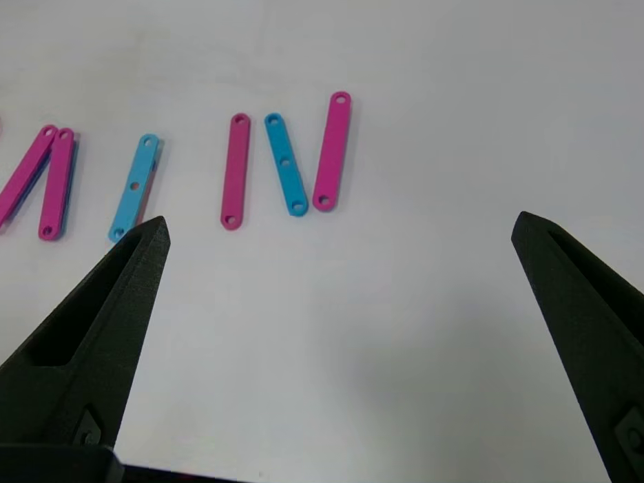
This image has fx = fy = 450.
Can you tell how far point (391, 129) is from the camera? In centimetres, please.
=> 42.0 centimetres
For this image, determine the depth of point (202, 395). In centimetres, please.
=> 32.9 centimetres
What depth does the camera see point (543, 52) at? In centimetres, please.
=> 44.4 centimetres
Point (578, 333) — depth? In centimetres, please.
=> 9.8 centimetres
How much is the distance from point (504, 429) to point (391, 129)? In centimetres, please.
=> 26.4 centimetres
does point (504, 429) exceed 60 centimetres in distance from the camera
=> no
